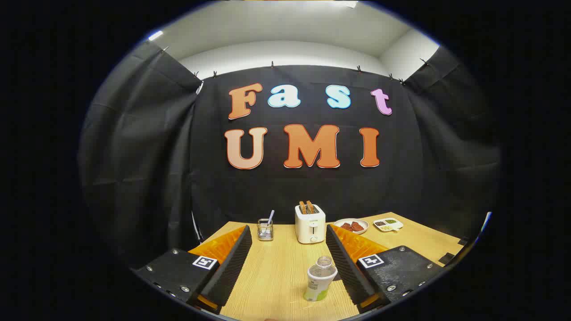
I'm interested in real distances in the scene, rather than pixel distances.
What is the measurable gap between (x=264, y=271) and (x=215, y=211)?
25.50 inches

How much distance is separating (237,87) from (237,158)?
62.8 centimetres

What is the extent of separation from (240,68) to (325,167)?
1.203 m

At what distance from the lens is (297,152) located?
0.859 meters

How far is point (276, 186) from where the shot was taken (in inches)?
33.38

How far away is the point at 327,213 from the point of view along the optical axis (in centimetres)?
84.3

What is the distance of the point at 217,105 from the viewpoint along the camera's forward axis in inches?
34.76

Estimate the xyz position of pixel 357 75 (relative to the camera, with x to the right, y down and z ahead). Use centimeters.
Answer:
(58.7, -90.2, 92.4)

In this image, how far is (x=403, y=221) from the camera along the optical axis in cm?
61.2

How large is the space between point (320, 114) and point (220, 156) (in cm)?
70.6

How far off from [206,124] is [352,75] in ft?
4.089

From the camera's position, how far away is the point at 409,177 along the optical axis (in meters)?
0.874

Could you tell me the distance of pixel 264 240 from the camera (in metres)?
0.542

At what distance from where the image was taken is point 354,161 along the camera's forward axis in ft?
2.842

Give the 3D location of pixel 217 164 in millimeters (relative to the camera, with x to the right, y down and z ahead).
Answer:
(-454, -15, 854)

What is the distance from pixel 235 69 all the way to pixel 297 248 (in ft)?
5.041

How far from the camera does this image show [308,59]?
978mm

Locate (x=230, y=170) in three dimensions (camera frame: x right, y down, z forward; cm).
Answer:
(-36.0, 3.3, 85.2)
